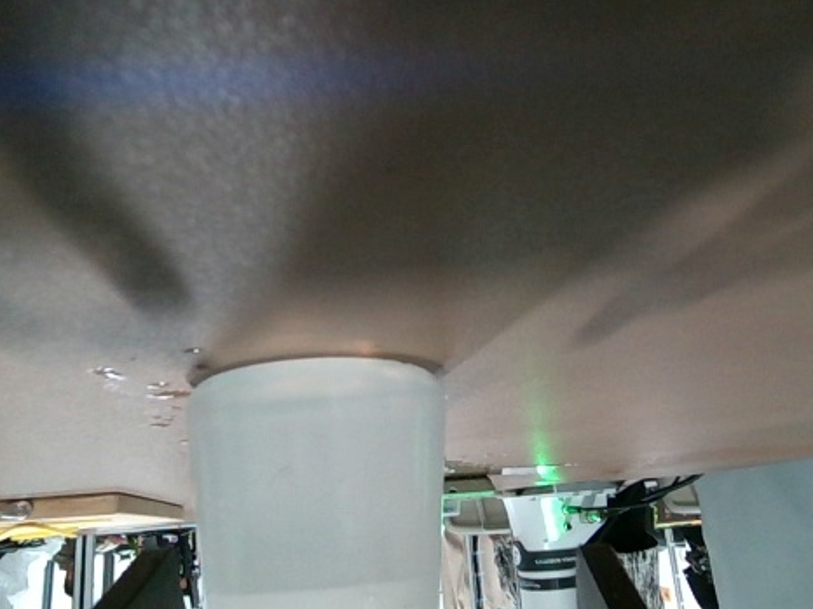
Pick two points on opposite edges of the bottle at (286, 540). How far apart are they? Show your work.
Physical size ≈ 6.2 cm
Edges: (198, 540), (438, 540)
Size in pixels = 438 - 198 = 240 px
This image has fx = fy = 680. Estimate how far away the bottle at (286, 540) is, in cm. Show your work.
Depth = focal length × physical size / size in pixels = 680 × 6.2 / 240 = 17.6 cm
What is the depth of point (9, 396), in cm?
18.2
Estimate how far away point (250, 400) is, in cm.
16.7
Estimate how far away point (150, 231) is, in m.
0.091
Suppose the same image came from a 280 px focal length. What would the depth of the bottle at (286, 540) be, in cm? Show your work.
Depth = focal length × physical size / size in pixels = 280 × 6.2 / 240 = 7.2 cm
